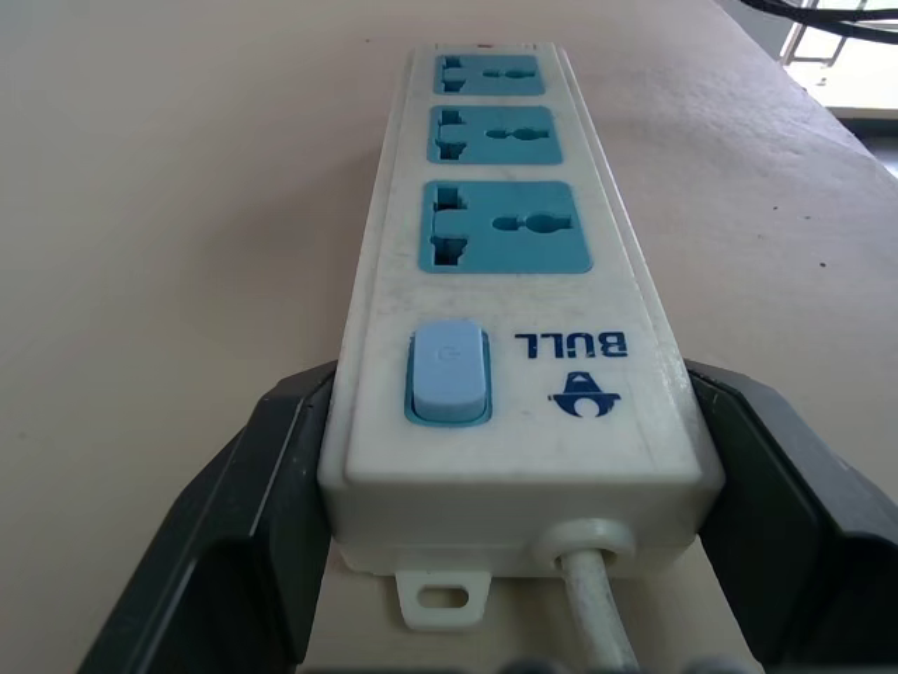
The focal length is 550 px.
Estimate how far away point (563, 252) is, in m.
0.106
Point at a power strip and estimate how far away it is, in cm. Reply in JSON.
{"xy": [515, 424], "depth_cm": 7.9}
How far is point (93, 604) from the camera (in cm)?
9.3
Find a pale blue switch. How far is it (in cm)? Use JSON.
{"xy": [446, 358], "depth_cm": 8.3}
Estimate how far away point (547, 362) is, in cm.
8.7
